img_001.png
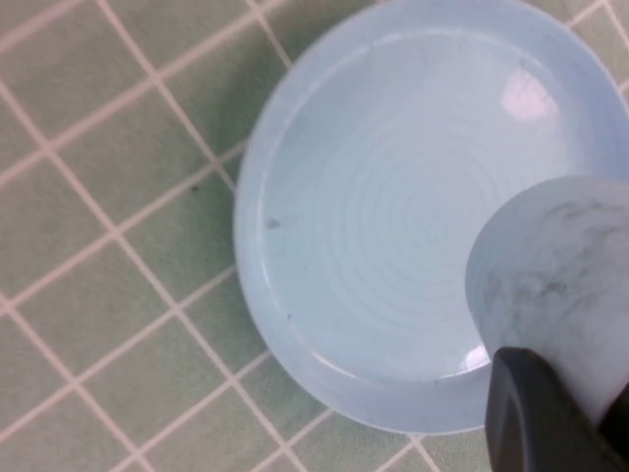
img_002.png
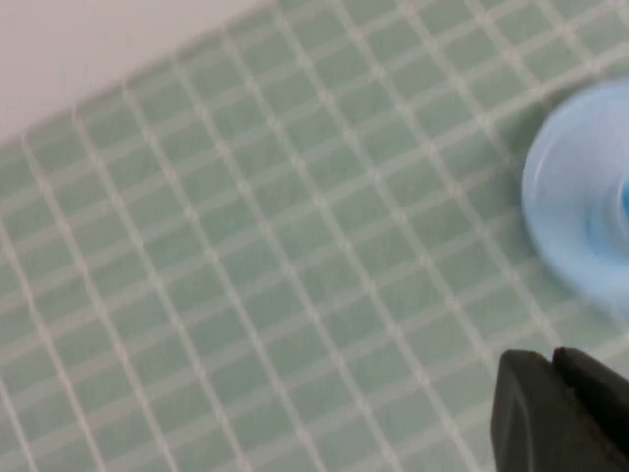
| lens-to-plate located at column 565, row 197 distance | 0.430 m |
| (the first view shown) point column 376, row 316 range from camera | 0.241 m |
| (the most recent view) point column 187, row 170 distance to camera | 0.468 m |
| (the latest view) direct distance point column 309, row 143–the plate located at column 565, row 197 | 0.192 m |
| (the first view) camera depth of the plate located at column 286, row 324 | 0.229 m |
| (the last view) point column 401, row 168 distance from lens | 0.447 m |
